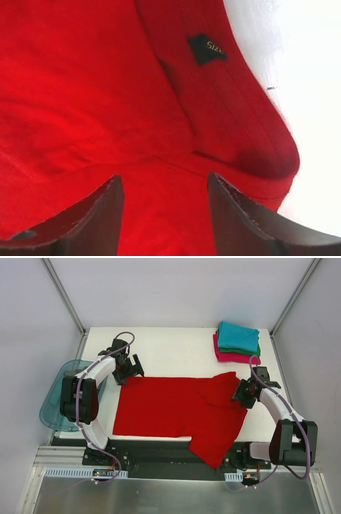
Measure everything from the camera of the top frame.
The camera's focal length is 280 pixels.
- the dark label located at (207, 49) width across: 1.2 cm
